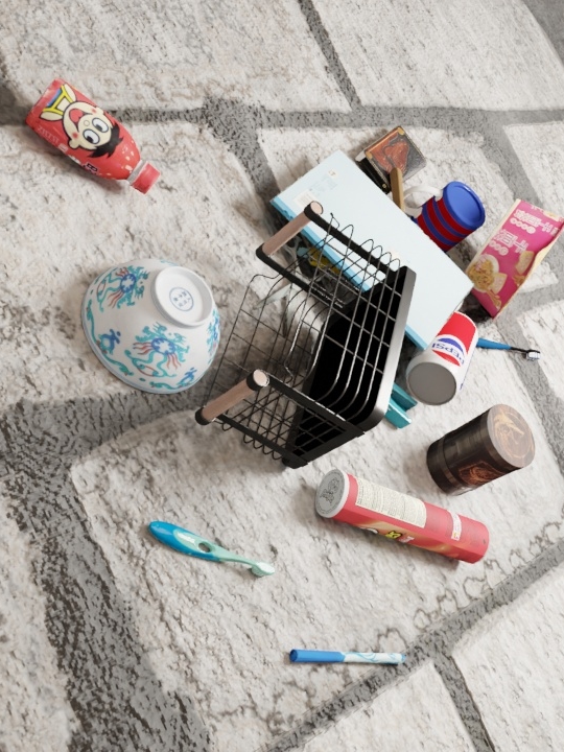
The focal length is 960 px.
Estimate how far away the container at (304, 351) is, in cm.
98.8
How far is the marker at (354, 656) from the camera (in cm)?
95.6
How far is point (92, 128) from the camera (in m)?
0.964
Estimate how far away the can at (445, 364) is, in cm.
119.3
